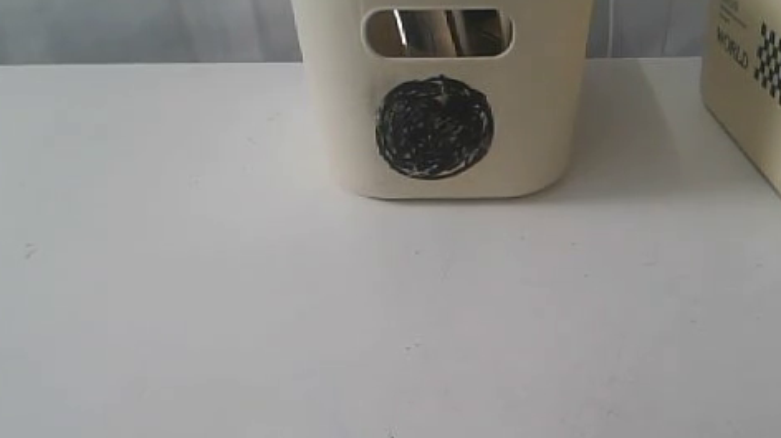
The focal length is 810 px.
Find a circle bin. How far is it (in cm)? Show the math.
Pixel: (421, 128)
Endpoints: (306, 74), (581, 74)
Apparent size = 581 − 306 = 275 px
Actual size ≈ 15.5 cm
Distance from the camera = focal length × actual size ÷ apparent size = 810 × 15.5 ÷ 275 = 45.7 cm
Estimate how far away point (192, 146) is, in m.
0.574
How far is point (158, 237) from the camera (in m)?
0.477
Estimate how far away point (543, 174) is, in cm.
49.4
